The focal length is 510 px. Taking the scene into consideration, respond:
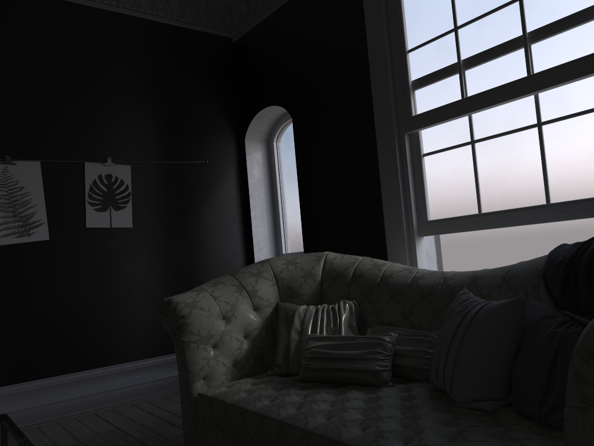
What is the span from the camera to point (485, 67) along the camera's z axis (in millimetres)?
3085

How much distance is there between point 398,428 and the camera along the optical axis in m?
1.92

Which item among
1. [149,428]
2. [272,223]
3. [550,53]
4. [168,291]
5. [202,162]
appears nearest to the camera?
[550,53]

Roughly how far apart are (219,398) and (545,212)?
2.04 meters

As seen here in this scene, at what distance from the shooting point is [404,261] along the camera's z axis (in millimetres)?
3561

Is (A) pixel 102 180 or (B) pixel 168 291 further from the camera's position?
(B) pixel 168 291

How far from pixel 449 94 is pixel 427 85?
0.20 meters

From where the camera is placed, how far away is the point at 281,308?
3184 millimetres

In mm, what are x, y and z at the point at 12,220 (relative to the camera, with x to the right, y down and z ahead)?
(-2257, -102, 4080)

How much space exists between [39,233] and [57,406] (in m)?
1.40

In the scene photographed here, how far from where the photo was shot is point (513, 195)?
303 cm

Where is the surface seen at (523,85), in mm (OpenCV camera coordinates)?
(1266, -827, 2874)

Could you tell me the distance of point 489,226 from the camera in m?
3.13

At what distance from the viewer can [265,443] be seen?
2264mm

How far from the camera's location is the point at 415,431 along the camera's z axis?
1.83 m

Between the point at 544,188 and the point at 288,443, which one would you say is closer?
the point at 288,443

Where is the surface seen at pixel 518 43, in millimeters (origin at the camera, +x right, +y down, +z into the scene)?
(1257, -1072, 2914)

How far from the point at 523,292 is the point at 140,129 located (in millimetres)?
3729

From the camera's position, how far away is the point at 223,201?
527 centimetres

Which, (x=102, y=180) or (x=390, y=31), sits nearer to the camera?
(x=390, y=31)

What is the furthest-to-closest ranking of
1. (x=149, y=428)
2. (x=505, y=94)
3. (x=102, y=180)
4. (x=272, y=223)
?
1. (x=272, y=223)
2. (x=102, y=180)
3. (x=149, y=428)
4. (x=505, y=94)

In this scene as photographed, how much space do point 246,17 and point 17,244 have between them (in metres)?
3.05

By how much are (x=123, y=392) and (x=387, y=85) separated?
3325mm
